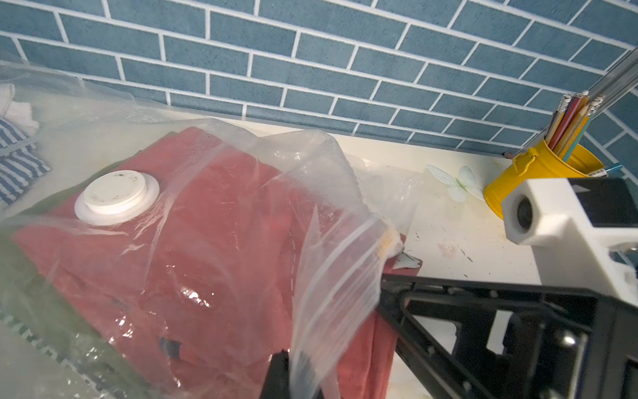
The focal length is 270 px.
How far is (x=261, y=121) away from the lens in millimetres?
461

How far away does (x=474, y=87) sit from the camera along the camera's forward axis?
503 mm

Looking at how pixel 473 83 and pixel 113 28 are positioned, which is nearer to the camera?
pixel 113 28

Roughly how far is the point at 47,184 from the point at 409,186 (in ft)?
1.588

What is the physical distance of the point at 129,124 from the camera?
341 mm

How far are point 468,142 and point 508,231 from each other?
516mm

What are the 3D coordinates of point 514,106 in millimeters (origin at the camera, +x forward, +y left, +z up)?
(556, -370, 167)

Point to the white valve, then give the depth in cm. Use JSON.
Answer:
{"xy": [116, 196], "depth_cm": 17.1}

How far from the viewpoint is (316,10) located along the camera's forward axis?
0.353 m

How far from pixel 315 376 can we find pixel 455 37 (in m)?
0.488

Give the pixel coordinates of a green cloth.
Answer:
[35, 296]

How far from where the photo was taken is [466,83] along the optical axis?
49.4cm

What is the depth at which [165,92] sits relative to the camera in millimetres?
395

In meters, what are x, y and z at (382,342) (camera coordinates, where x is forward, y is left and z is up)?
(0.137, -0.030, -0.066)

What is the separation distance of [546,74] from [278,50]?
472 millimetres

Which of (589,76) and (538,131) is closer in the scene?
(589,76)

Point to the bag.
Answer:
(332,274)

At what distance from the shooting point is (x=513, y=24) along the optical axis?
42.8cm

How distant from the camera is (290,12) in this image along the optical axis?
34.8 cm

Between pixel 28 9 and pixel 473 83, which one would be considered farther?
pixel 473 83
